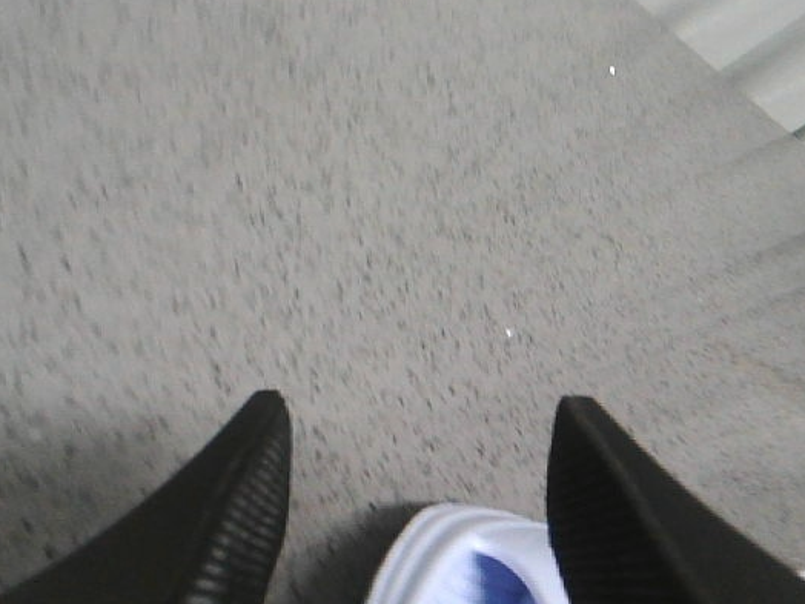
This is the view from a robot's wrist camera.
1. In the gripper's own frame, what's the up/down move from the current aim to the slipper located at x=466, y=578 in metres? Tell me briefly.
Offset is 0.066 meters down.
2. Would the hand remain short of the slipper located at x=466, y=578 following a 0.018 meters forward move along its axis? Reply YES or NO.
YES
